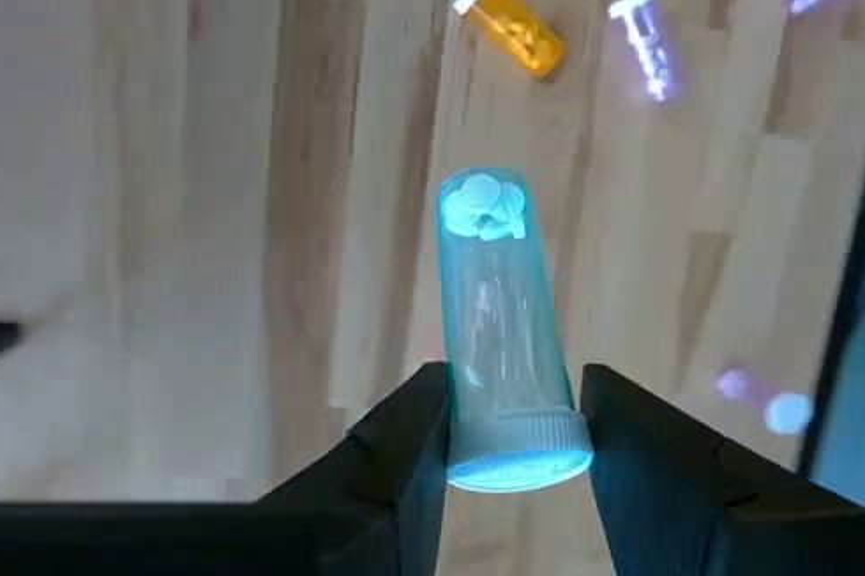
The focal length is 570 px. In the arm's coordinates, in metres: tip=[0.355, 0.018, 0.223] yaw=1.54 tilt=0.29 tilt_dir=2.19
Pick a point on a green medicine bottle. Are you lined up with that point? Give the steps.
Green medicine bottle: at (502, 363)
Spot straight below the gripper: (526, 392)
Gap right in the picture ≈ -0.006 m
Gap up in the picture ≈ 0.009 m
Picture right, in the arm's axes = (cos(yaw), sin(yaw)) = (cos(1.54), sin(1.54)) = (0.031, 1.000)
Picture up, in the arm's axes = (-sin(yaw), cos(yaw)) = (-1.000, 0.031)
Move = gap right × picture right + gap up × picture up = -0.006 × (0.031, 1.000) + 0.009 × (-1.000, 0.031) = (-0.009, -0.006) m
Target = tip + move = (0.355, 0.018) + (-0.009, -0.006) = (0.346, 0.012) m
Distance to move = √((-0.009)² + (-0.006)²) = 0.011 m
Lined up (within 0.02 m)? 0.011 < 0.02, so yes
